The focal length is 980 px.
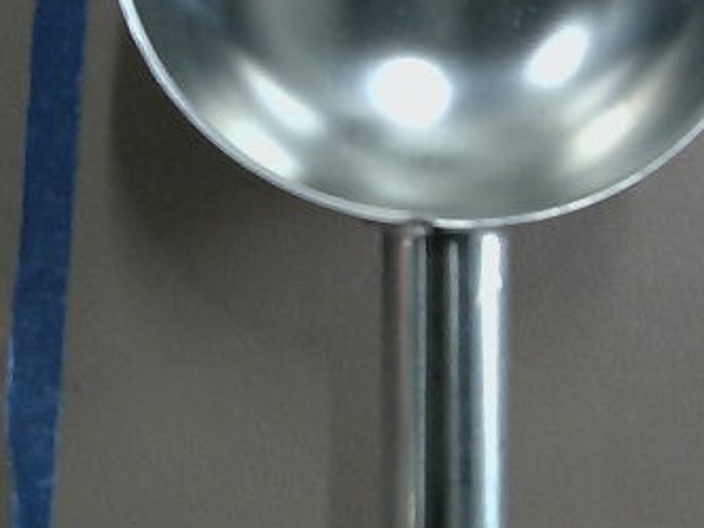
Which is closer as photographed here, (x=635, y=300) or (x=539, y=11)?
(x=539, y=11)

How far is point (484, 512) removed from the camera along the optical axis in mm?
114

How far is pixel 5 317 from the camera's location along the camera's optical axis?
0.598 ft

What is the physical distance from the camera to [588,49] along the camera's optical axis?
0.139 meters

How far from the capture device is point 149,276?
0.183m

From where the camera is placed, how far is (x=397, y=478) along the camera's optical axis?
118 millimetres

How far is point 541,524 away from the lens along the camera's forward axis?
0.621ft

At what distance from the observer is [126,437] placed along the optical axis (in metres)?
0.185

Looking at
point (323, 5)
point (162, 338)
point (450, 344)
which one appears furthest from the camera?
point (162, 338)

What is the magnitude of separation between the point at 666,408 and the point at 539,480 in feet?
0.091

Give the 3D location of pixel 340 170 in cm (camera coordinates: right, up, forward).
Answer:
(-0.2, 1.2, 13.0)

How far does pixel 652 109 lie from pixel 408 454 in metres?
0.059

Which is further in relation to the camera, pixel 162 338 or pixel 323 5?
pixel 162 338

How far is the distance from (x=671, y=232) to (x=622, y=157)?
0.059 m

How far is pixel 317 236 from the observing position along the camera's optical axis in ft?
0.603

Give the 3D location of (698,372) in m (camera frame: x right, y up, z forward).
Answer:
(0.066, -0.020, 0.189)

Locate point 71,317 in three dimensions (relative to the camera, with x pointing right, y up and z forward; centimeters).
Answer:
(-5.2, -1.0, 18.3)

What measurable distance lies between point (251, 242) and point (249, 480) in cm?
4.4

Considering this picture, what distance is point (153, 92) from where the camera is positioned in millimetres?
181

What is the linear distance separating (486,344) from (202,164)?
8.3 centimetres

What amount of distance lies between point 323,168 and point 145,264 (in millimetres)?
64

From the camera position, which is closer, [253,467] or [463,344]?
[463,344]

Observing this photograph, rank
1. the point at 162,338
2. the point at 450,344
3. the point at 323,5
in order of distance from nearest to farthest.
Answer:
1. the point at 450,344
2. the point at 323,5
3. the point at 162,338
